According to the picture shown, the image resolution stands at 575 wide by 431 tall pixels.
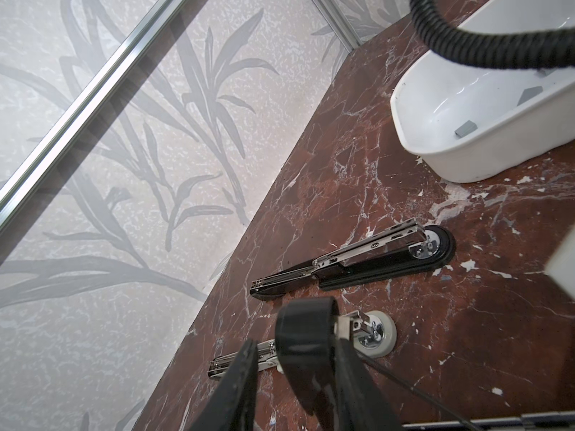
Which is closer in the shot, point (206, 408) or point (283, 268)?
point (206, 408)

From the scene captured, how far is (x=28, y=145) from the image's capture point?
0.46m

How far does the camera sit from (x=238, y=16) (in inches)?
23.81

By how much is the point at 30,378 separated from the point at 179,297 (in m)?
0.28

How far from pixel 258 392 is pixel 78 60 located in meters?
0.63

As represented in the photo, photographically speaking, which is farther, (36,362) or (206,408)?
(36,362)

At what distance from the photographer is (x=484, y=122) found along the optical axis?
0.817 ft

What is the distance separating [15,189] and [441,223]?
0.65 m

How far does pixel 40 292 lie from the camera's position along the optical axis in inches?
18.94

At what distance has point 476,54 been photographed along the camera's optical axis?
0.260ft

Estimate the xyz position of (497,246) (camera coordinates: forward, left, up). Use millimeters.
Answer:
(188, -169, -23)

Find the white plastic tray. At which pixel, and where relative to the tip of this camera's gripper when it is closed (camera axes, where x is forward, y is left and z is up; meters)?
(493, 149), offset (0.095, -0.164, 0.100)

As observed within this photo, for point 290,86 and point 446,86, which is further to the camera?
point 290,86

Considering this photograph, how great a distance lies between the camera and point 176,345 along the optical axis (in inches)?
22.74

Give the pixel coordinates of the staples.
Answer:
(464,128)

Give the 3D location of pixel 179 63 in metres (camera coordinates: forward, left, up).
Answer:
(0.556, 0.243, 0.322)

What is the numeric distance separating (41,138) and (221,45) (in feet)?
1.35

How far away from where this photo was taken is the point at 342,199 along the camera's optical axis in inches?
14.78

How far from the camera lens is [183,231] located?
589mm
